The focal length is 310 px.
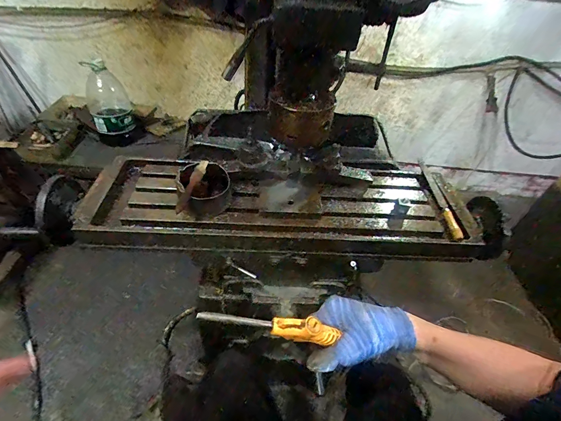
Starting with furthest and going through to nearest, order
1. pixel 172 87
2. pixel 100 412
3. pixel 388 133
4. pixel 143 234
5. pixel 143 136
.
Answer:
pixel 388 133 > pixel 172 87 > pixel 143 136 > pixel 100 412 > pixel 143 234

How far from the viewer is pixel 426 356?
1.224ft

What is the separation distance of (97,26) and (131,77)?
258 millimetres

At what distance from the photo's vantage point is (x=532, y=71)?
159.7cm

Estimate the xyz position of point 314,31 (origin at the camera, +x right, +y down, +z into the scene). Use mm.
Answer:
(62, -329, 568)

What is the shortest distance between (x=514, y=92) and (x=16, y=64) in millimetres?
2589

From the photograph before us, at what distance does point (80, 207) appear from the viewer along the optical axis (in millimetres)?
618

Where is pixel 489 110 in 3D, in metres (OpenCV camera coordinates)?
(1.116, -0.530, 1.647)

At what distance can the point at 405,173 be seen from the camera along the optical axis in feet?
2.571

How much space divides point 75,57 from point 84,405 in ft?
5.347

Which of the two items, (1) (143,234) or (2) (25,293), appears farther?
(2) (25,293)

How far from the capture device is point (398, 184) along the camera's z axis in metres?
0.759

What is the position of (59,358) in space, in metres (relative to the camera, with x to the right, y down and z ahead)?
(-0.823, 0.552, 1.154)

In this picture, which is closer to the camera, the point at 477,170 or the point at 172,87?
the point at 172,87

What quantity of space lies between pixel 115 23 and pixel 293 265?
1576mm

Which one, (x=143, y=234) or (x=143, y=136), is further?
(x=143, y=136)

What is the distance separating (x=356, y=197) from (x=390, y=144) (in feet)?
4.972

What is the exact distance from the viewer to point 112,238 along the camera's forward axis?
588mm

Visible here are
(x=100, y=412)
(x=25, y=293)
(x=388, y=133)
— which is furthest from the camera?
(x=388, y=133)

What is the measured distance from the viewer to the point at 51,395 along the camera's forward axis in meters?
1.101

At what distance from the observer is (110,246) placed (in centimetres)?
59.7

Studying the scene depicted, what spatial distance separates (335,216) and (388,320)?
1.001ft

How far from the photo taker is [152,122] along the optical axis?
151.5 centimetres
